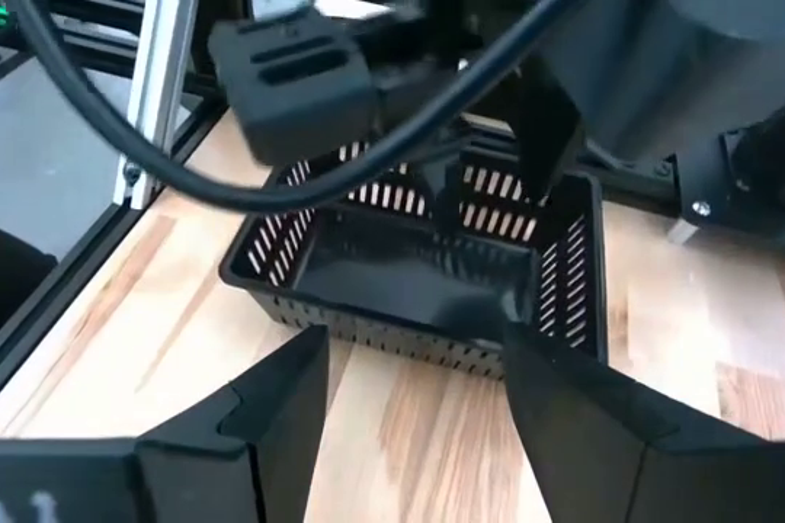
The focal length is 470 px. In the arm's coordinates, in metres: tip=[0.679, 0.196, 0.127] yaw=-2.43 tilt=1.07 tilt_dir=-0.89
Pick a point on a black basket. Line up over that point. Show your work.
Black basket: at (425, 269)
Going straight down, the gripper lands at: (381, 488)
Error right in the image ~ 0.026 m
Error up in the image ~ 0.117 m
Image right, in the arm's axes = (cos(yaw), sin(yaw)) = (cos(-2.43), sin(-2.43)) = (-0.757, -0.653)
Image up, in the arm's axes = (-sin(yaw), cos(yaw)) = (0.653, -0.757)
Move = error right * image right + error up * image up = 0.026 * (-0.757, -0.653) + 0.117 * (0.653, -0.757) = (0.057, -0.106) m
Goal = tip + move = (0.679, 0.196) + (0.057, -0.106) = (0.736, 0.090) m
Distance to move = sqrt(0.057**2 + (-0.106)**2) = 0.120 m
Lined up already (within 0.02 m)? 0.120 >= 0.02, so no
